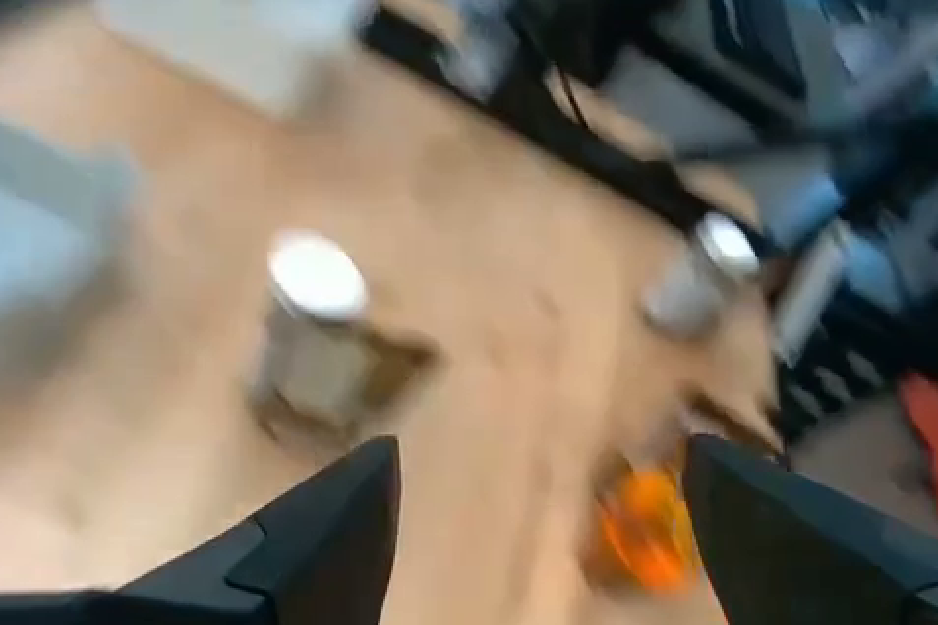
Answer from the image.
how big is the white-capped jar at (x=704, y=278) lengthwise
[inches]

It's 4.4 in long.

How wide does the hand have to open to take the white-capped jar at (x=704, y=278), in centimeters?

About 5.9 cm.

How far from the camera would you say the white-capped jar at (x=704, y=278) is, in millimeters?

Roughly 550 mm from the viewpoint.

